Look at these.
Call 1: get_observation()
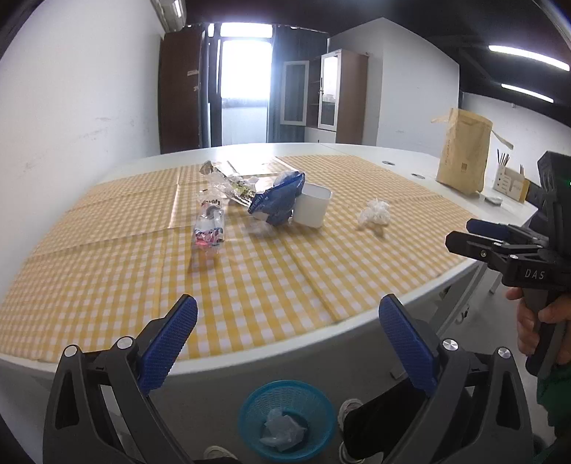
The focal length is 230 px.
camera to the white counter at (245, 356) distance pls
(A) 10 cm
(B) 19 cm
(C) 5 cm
B
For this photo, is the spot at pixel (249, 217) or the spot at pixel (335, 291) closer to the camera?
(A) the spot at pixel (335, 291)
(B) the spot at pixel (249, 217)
A
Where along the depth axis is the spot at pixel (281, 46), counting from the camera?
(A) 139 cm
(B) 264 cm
B
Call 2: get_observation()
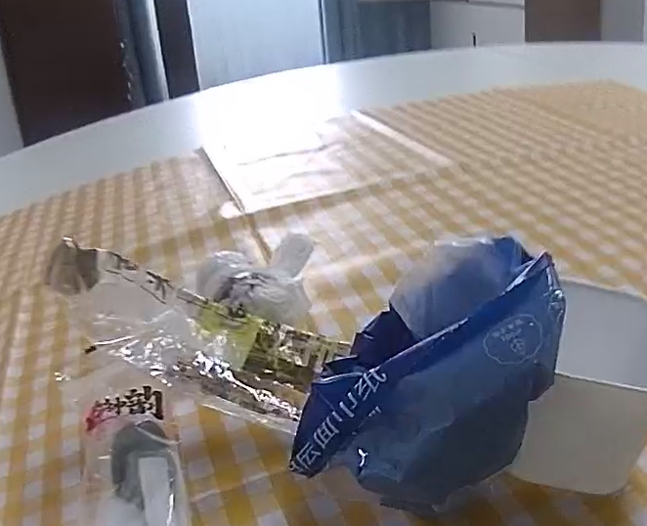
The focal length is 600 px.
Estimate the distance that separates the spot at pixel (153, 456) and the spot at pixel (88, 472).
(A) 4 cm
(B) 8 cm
A
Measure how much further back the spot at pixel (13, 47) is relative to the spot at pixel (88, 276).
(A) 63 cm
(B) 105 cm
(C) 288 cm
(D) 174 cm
D
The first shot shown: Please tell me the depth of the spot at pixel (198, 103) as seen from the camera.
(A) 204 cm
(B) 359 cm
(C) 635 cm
A
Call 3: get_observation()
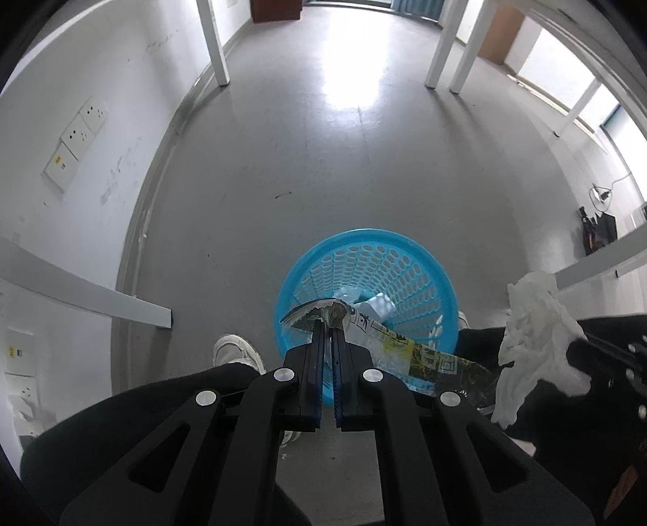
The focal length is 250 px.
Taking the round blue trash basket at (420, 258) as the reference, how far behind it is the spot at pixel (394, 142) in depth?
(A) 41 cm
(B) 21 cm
A
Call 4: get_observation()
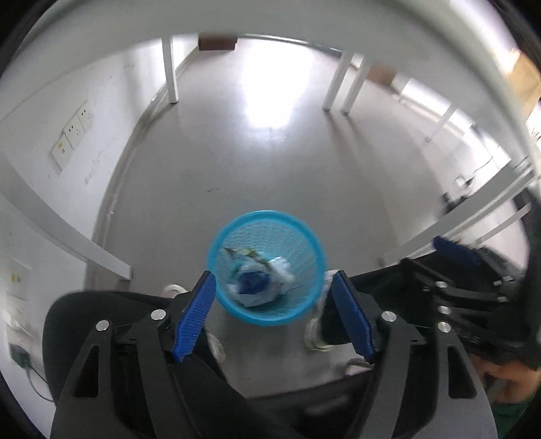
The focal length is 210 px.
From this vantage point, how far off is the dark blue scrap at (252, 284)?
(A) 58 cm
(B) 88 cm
A
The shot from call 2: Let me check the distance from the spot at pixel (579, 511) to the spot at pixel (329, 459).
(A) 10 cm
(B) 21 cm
A
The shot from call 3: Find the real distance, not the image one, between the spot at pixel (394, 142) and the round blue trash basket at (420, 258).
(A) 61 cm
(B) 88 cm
A
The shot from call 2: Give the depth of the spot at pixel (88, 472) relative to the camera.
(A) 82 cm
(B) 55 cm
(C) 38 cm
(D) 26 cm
D
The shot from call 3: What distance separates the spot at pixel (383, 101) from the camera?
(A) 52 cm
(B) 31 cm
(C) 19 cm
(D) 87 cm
D
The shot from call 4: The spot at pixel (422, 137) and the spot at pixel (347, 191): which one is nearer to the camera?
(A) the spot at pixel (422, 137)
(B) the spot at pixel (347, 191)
B
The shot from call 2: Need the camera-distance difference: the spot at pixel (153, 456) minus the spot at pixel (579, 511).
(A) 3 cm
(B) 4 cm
B
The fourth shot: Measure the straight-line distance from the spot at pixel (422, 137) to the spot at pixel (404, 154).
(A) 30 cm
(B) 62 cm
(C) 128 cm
B
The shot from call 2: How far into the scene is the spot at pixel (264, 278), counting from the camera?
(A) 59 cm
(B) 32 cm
B
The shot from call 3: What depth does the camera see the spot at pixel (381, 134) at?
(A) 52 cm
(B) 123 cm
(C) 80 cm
C
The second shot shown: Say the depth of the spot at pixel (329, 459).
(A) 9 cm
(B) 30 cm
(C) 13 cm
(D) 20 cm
D
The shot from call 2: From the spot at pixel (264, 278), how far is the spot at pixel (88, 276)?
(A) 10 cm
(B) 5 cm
A
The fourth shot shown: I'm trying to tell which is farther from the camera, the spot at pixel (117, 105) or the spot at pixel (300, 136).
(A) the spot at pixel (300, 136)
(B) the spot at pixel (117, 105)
A
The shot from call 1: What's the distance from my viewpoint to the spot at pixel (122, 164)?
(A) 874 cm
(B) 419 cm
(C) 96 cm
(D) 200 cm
C
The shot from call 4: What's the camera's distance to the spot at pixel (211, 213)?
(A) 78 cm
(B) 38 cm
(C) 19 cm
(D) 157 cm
A
